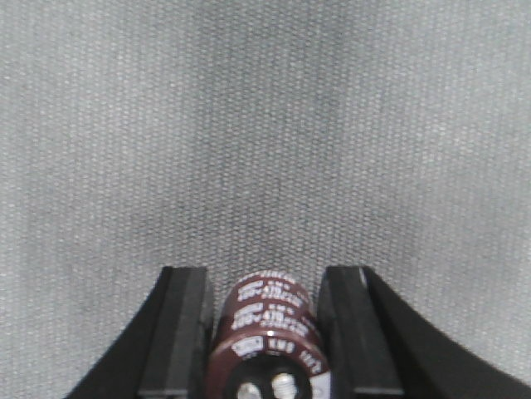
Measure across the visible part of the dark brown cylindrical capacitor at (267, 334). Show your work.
Actual size ≈ 2.3 cm
Edge pixels: (216, 334), (318, 334)
Size in pixels = 318 − 216 = 102 px
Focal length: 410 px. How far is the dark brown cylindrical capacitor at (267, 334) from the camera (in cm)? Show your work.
Depth = focal length × actual size / size in pixels = 410 × 2.3 / 102 = 9.2 cm
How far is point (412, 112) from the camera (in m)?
0.137
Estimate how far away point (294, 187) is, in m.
0.141
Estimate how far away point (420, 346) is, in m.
0.076
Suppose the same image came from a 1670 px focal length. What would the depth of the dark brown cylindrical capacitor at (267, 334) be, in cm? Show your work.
Depth = focal length × actual size / size in pixels = 1670 × 2.3 / 102 = 37.7 cm
